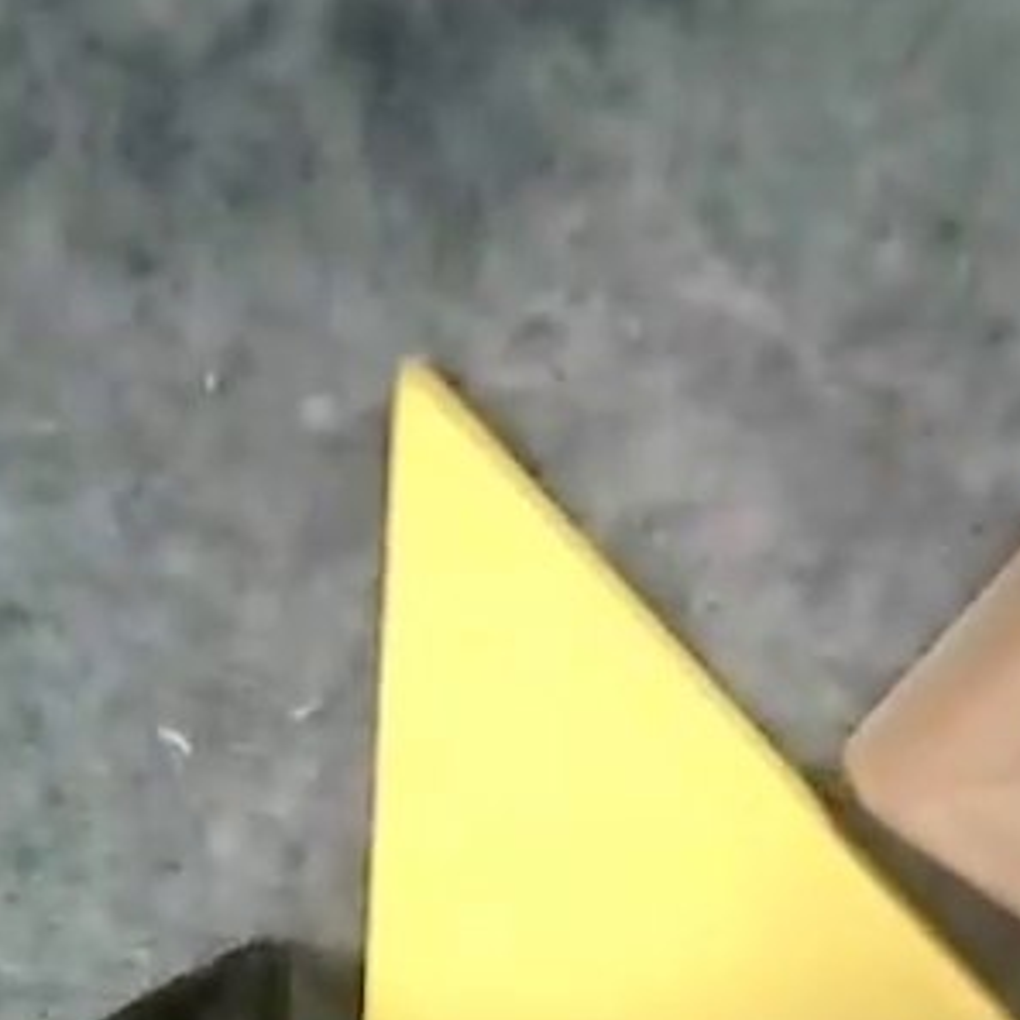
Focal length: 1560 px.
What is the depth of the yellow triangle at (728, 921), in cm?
12.7
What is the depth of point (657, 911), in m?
0.128
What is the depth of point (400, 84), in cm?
10.4
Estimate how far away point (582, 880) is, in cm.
12.7
